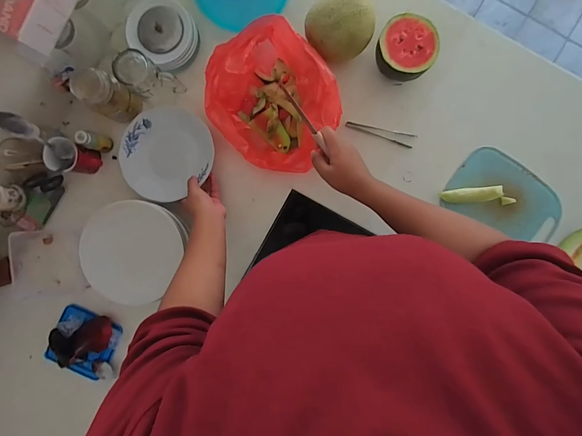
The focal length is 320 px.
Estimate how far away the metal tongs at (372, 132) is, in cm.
68.6
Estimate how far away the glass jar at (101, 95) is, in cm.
61.7
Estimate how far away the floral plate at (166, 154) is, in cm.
67.1
